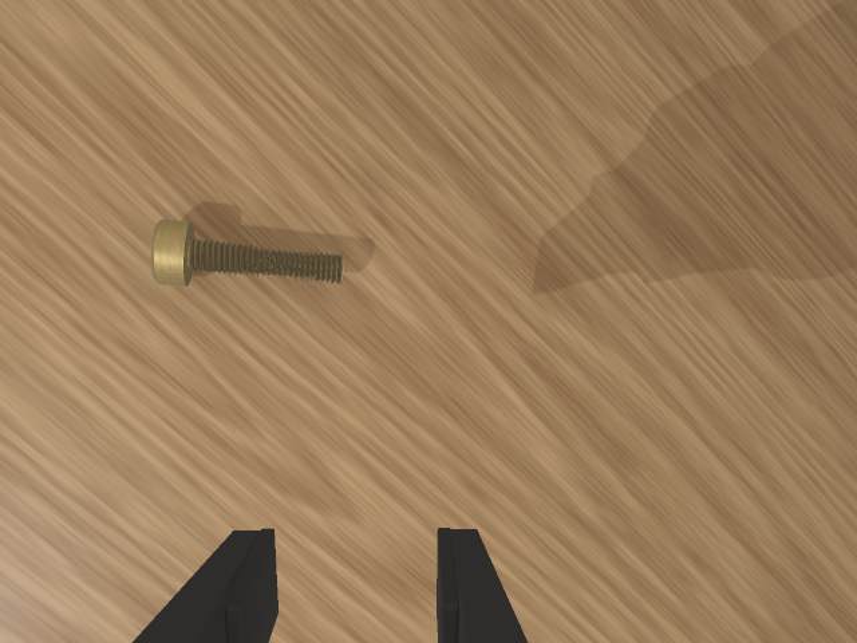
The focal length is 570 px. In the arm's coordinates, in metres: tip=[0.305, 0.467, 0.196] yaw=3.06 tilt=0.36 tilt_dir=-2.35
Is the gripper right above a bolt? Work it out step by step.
Bolt: at (190, 255)
Going straight down, the gripper lands at: (313, 457)
Gap right in the picture ≈ -0.044 m
Gap up in the picture ≈ 0.075 m
Picture right, in the arm's axes = (cos(yaw), sin(yaw)) = (cos(3.06), sin(3.06)) = (-0.997, 0.082)
Picture up, in the arm's axes = (-sin(yaw), cos(yaw)) = (-0.082, -0.997)
Move = gap right × picture right + gap up × picture up = -0.044 × (-0.997, 0.082) + 0.075 × (-0.082, -0.997) = (0.038, -0.078) m
Goal = tip + move = (0.305, 0.467) + (0.038, -0.078) = (0.343, 0.389) m
Length of the move = √(0.038² + (-0.078)²) = 0.087 m
Lined up (within 0.02 m)? 0.087 ≥ 0.02, so no
